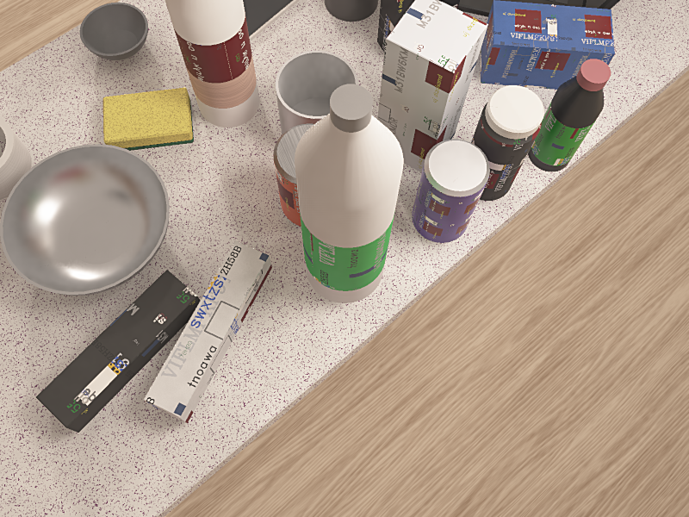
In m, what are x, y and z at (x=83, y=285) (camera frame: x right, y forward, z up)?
(-0.282, 0.719, -0.029)

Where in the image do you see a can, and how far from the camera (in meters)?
(449, 189), 0.654 meters

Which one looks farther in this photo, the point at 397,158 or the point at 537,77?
the point at 537,77

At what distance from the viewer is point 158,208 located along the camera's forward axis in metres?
0.751

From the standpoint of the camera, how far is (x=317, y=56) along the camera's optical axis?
2.496ft

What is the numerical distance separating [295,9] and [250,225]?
1.053ft

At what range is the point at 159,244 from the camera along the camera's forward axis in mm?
702

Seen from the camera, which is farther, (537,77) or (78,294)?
(537,77)

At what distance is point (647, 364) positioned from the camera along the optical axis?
5.413 feet

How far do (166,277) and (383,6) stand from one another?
1.353 ft

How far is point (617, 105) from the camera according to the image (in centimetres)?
84.1

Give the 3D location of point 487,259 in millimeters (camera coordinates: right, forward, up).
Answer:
(374, 1750, -3)

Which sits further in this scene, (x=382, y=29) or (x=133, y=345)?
(x=382, y=29)

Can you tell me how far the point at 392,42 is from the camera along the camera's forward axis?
0.632m

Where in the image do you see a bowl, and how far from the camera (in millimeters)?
(84,220), 765 millimeters

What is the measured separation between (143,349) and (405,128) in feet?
1.200

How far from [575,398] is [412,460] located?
16.85 inches

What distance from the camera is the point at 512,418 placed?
159.5 cm

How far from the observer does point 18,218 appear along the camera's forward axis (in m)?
0.730
